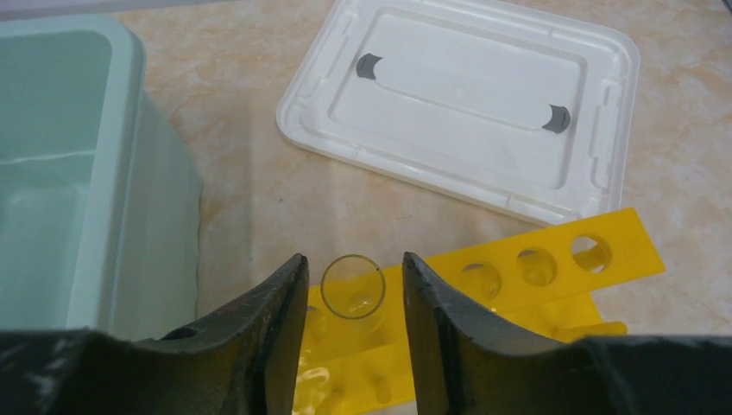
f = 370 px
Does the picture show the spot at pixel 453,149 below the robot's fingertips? no
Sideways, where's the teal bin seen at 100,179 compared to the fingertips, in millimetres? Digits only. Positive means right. -114
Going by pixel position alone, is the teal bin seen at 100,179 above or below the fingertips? above
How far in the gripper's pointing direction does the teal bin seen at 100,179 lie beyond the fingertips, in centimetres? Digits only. 3.6
